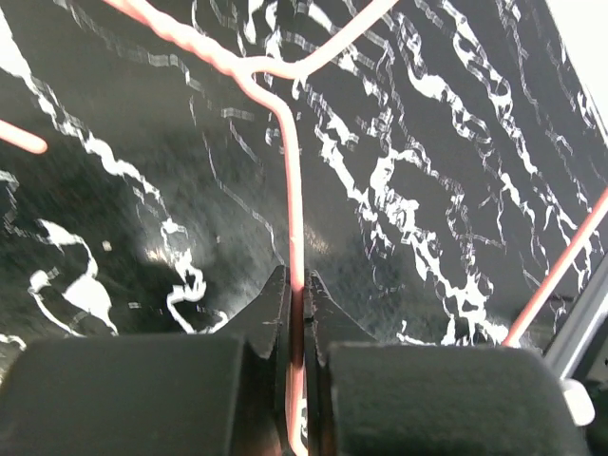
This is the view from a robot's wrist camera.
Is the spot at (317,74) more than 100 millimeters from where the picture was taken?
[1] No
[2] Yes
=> 2
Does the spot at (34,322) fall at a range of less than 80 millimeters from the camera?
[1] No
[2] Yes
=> 1
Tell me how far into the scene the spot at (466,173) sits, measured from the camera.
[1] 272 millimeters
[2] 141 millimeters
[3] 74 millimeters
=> 1
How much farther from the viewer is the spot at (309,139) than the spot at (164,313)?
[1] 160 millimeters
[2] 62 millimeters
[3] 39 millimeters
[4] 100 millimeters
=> 3
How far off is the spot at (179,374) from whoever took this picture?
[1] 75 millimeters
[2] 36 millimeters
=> 2
